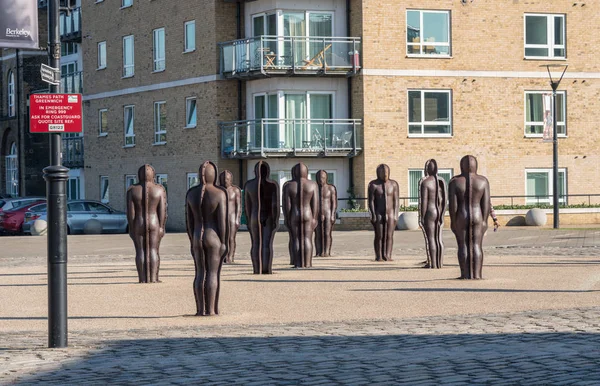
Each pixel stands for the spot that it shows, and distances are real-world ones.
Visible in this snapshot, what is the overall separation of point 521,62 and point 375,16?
5.86 m

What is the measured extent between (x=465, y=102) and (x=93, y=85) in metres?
18.1

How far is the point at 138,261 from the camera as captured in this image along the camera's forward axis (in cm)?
2017

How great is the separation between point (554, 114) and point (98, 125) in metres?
22.5

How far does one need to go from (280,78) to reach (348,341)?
3256cm

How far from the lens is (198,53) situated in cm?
4588

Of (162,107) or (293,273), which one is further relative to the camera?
(162,107)

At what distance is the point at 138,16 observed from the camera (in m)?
49.8

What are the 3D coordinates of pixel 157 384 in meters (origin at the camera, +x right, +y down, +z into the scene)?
(-1.08, 1.45, 9.14)

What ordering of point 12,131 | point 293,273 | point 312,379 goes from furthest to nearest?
point 12,131, point 293,273, point 312,379

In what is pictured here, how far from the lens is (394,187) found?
81.4 feet

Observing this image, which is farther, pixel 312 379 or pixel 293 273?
pixel 293 273

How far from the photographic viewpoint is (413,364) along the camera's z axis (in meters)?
9.93

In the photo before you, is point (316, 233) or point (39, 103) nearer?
point (39, 103)

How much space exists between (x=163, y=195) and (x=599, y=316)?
8.97 m

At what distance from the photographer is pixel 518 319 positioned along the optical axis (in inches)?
522

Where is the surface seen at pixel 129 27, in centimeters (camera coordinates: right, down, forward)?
(-714, -693, 5056)

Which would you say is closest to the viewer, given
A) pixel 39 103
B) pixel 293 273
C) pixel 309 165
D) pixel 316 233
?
pixel 39 103

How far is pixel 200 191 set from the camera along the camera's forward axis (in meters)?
14.2

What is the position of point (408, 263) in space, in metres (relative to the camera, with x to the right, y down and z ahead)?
(2.17, 1.41, 24.11)

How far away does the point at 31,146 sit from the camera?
6475cm

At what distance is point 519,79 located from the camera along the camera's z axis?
44562mm

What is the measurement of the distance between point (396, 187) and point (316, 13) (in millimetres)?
20103
